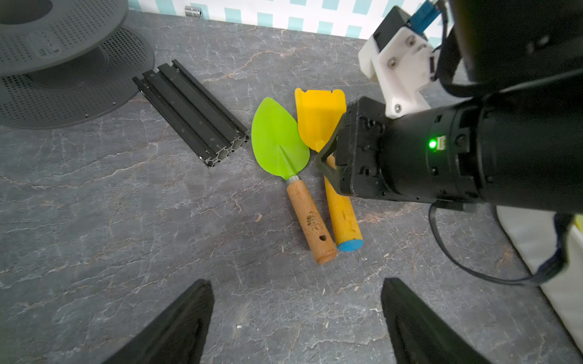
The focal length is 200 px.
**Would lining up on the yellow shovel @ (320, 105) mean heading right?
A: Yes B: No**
A

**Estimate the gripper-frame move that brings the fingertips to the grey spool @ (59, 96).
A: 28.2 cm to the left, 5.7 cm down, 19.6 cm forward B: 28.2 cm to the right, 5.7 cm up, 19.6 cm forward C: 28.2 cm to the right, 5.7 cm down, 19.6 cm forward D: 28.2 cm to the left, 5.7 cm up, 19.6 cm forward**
D

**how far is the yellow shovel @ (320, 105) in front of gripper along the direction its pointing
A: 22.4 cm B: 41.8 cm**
A

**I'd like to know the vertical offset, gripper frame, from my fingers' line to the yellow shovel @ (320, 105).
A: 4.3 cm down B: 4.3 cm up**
B

